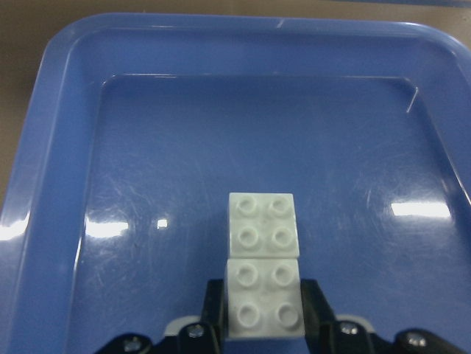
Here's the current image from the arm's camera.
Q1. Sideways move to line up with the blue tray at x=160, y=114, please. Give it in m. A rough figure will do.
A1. About 0.06 meters to the left.

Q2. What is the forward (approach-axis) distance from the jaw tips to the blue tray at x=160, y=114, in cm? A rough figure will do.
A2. 6 centimeters more.

